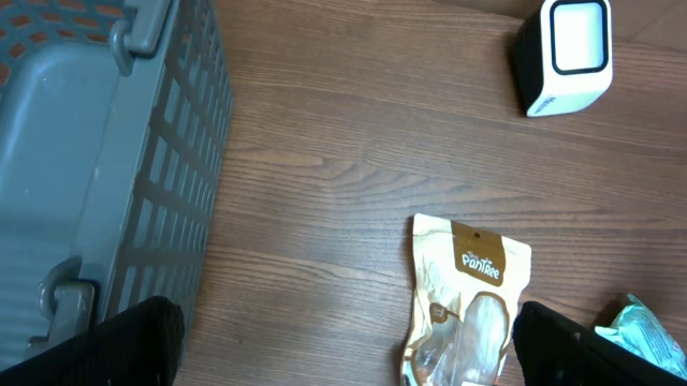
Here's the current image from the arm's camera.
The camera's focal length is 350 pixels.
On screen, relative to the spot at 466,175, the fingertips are lower.
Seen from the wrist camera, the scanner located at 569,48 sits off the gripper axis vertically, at 1.9 inches up.
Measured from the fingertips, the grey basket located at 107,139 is 5.2 inches away.
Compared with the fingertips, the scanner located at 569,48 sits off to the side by 10.1 inches to the right.
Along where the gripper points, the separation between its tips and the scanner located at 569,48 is 14.1 inches.
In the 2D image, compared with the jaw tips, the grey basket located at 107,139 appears higher.
